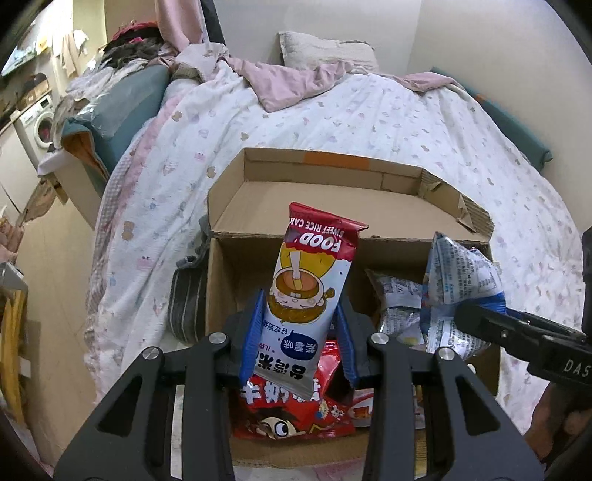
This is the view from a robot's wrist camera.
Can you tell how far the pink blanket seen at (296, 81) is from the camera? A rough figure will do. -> 62 centimeters
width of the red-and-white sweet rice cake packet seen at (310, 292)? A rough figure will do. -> 3 centimeters
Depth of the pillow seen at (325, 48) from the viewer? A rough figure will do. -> 100 centimeters
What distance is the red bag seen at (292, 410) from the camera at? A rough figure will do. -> 14 centimeters
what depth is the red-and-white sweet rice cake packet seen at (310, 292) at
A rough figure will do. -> 10 centimeters
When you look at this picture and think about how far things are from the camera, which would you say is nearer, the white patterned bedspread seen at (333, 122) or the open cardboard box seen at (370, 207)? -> the open cardboard box
